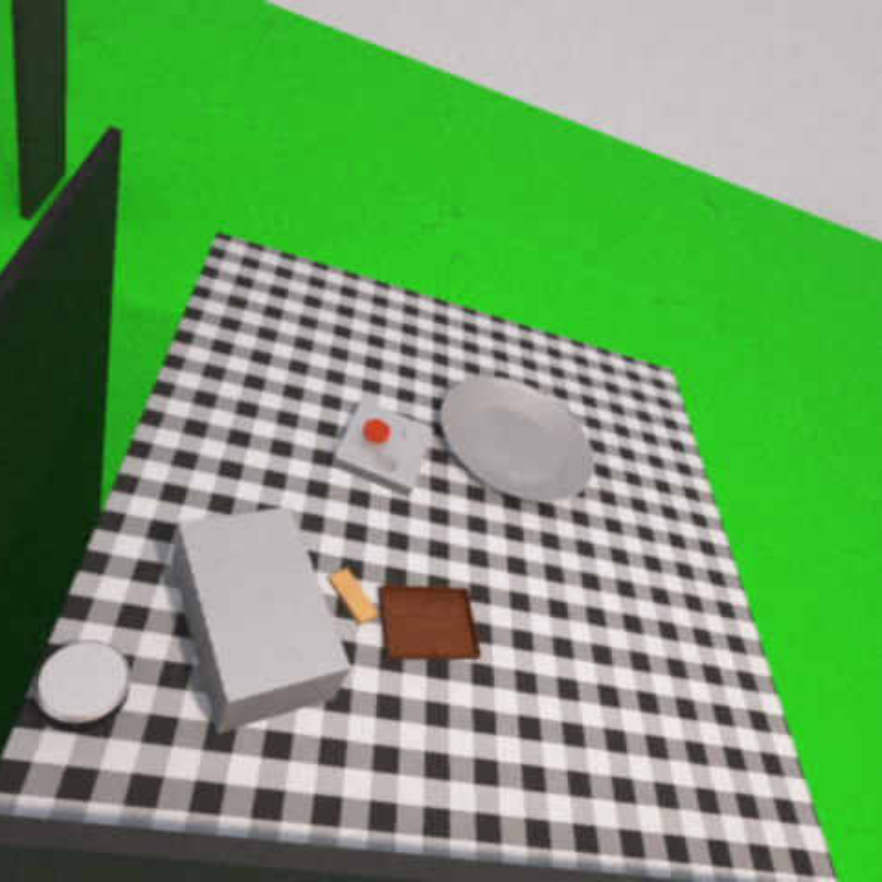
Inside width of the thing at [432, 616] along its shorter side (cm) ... 9.4
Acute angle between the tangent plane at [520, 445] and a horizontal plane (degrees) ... 0
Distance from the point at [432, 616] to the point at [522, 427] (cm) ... 43.4
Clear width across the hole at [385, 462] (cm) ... 3.5
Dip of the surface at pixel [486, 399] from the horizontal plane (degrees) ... 22
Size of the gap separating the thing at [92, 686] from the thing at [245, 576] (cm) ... 7.2
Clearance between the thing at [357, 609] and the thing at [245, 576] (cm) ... 4.4
